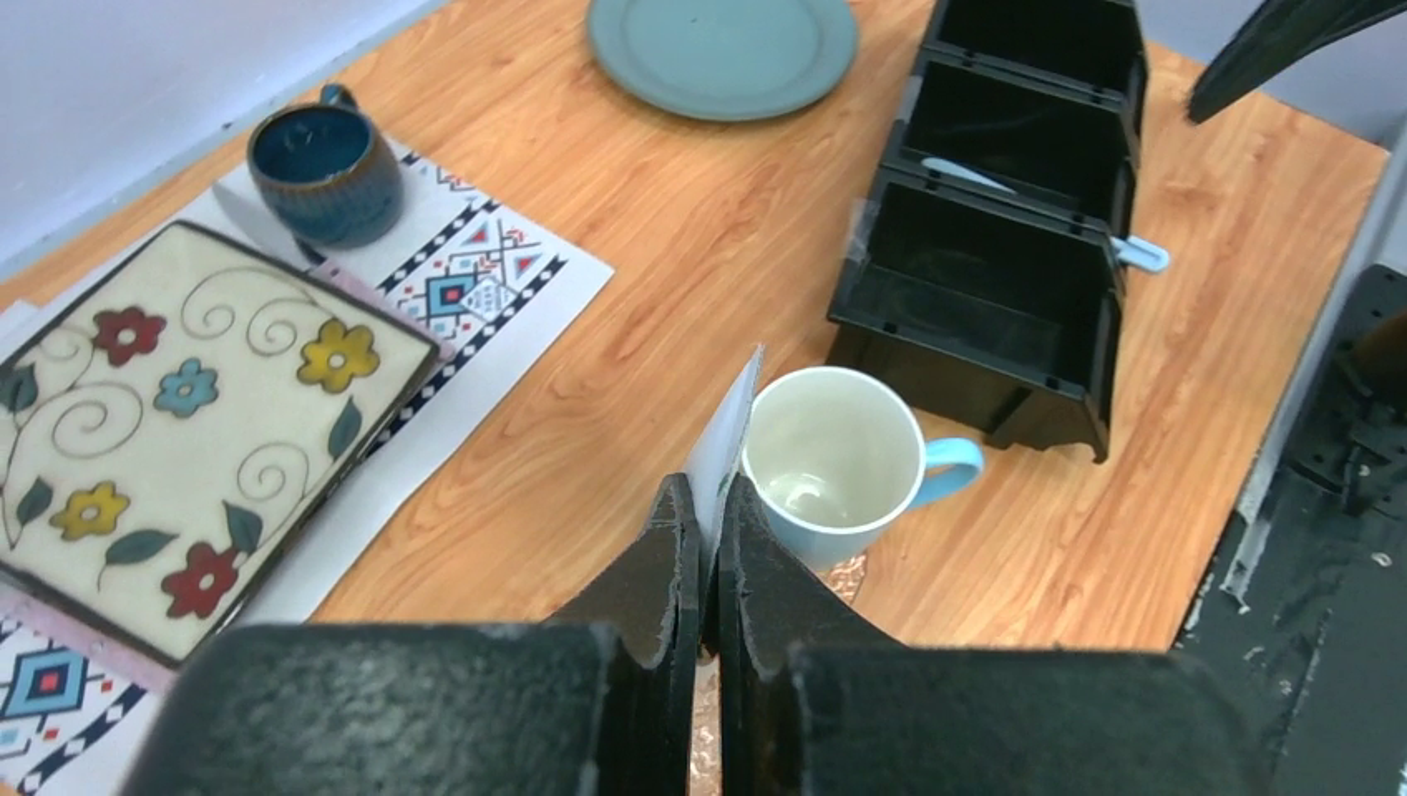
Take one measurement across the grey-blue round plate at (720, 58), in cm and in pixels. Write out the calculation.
Physical span ≈ 20.3 cm
Edge pixels: (598, 60), (851, 60)
Apparent span = 851 - 598 = 253 px
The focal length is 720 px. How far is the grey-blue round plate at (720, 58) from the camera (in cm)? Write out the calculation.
Depth = focal length * physical span / apparent span = 720 * 20.3 / 253 = 57.8 cm
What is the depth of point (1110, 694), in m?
0.03
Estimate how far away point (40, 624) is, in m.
0.36
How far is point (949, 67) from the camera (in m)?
0.49
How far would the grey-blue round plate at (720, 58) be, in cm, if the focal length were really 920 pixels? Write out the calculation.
Depth = focal length * physical span / apparent span = 920 * 20.3 / 253 = 73.8 cm
